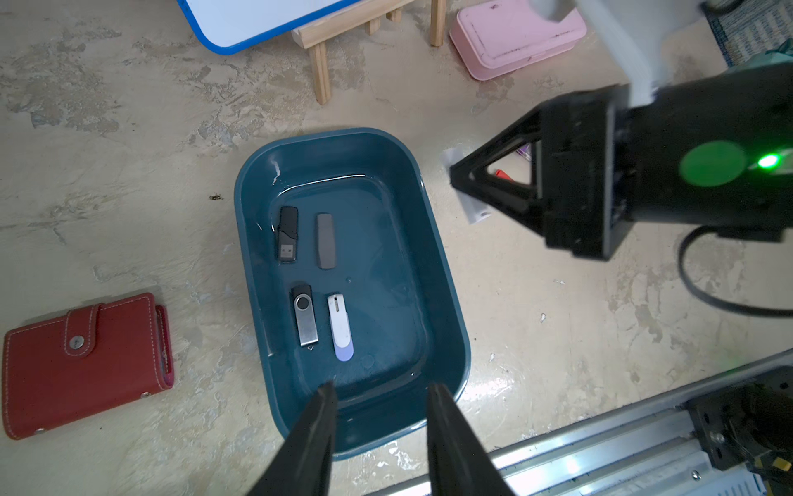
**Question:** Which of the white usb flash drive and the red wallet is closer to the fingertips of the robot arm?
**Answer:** The white usb flash drive

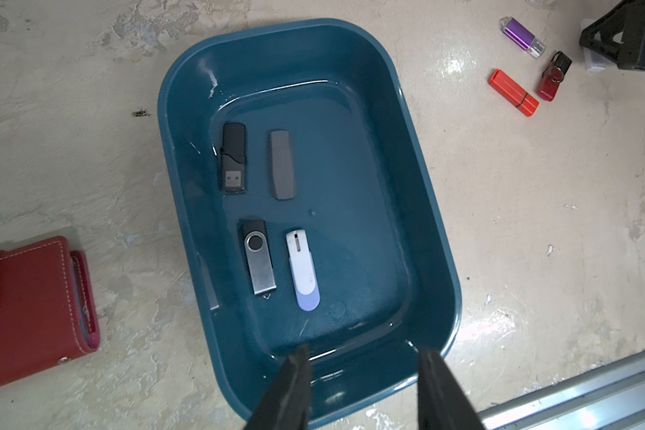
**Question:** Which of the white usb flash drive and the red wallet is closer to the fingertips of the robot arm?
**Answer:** The white usb flash drive

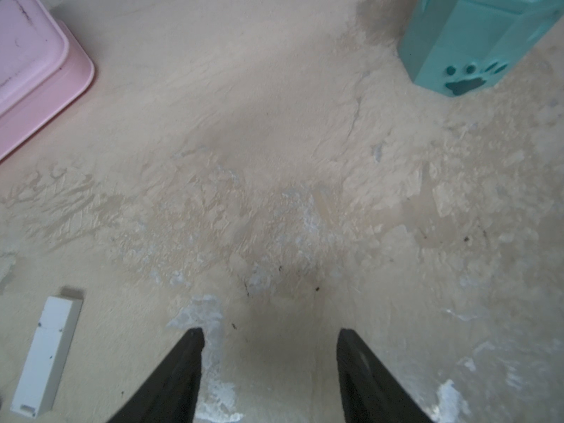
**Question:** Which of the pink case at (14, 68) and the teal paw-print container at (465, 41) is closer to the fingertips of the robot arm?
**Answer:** The teal paw-print container

